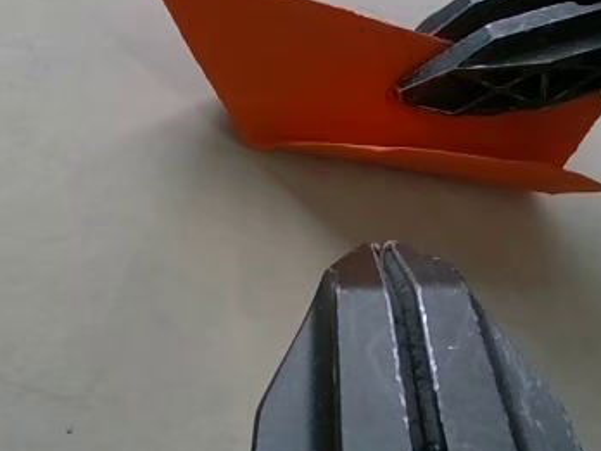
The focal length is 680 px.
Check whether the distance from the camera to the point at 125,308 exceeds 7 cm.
yep

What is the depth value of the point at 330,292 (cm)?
8 cm from the camera.

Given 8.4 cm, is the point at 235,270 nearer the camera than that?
nope

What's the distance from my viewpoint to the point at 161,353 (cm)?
15 cm.

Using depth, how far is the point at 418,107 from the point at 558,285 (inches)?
approx 3 in

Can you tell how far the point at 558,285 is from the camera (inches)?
The depth is 9 in.

